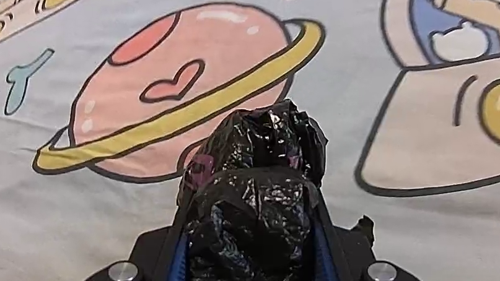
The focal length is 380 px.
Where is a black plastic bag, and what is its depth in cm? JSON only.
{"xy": [254, 174], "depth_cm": 10.8}
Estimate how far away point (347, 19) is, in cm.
25.5
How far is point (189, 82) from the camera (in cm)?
25.0
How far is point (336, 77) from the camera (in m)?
0.23
